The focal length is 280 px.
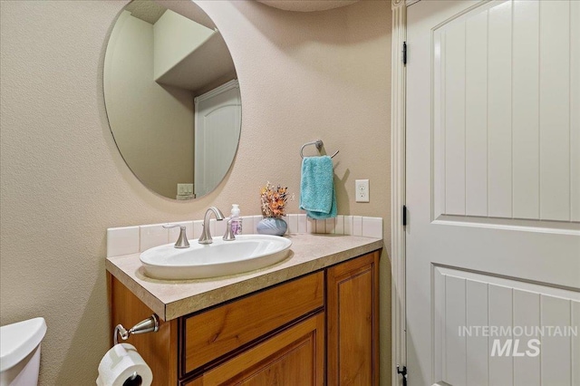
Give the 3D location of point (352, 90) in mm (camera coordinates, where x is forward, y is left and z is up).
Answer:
(1588, -358, 594)

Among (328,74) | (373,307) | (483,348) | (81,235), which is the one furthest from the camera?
(328,74)

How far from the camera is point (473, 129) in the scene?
1.17 meters

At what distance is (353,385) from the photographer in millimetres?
1229

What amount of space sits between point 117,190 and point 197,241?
36 cm

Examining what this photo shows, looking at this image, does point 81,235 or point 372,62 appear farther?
point 372,62

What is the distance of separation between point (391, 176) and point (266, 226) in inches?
27.1

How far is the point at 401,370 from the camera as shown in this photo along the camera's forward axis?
136cm

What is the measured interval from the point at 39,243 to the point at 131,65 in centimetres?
72

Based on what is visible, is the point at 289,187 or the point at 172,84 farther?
the point at 289,187

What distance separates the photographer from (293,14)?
1.64 meters

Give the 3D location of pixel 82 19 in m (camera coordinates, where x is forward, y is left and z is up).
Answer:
(0.97, 0.73, 0.61)

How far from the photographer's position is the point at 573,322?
3.17ft

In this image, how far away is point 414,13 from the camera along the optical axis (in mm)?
1338

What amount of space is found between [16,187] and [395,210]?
4.89 feet

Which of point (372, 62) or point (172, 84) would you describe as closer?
point (172, 84)

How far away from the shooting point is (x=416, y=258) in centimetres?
133

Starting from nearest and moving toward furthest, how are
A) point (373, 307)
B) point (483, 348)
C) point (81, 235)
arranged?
point (81, 235), point (483, 348), point (373, 307)

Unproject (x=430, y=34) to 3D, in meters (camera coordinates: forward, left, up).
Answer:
(1.29, -0.65, 0.74)

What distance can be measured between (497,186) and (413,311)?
0.68 metres

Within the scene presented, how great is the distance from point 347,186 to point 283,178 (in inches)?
14.9

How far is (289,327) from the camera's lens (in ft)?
2.94

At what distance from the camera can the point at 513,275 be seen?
42.2 inches
